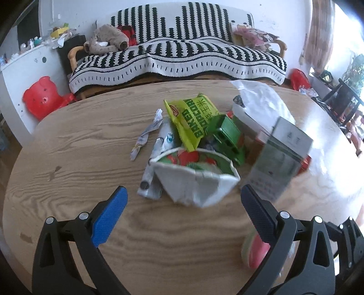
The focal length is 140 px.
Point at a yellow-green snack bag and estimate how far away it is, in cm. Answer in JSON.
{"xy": [193, 120], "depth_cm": 17.7}
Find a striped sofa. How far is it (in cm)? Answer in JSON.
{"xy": [182, 57], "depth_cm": 70.9}
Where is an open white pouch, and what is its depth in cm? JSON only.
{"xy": [198, 179], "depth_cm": 12.3}
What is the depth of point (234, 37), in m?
0.961
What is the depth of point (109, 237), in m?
0.129
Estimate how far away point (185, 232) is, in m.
0.140
